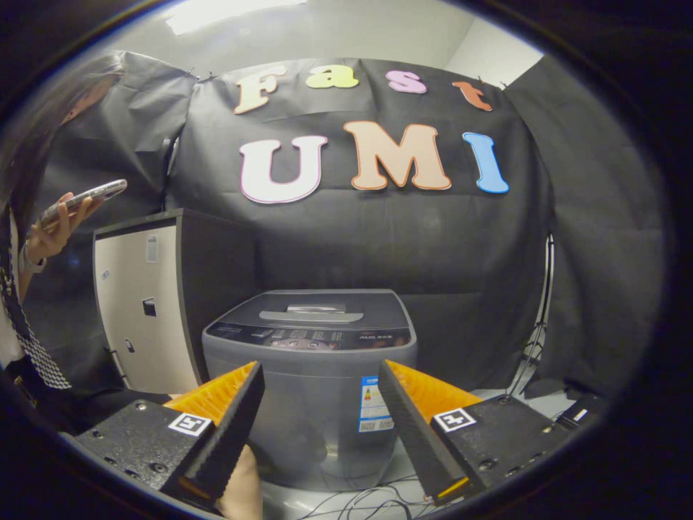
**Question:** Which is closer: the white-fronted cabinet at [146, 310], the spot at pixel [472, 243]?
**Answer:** white-fronted cabinet at [146, 310]

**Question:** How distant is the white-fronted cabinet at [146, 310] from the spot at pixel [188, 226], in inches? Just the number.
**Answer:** 9.0

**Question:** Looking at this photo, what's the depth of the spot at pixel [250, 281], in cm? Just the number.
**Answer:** 62.7

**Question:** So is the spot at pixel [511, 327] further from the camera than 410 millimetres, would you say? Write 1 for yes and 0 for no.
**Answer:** 1

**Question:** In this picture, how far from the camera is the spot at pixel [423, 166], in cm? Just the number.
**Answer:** 71.4

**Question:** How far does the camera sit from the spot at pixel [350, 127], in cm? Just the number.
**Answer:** 69.2

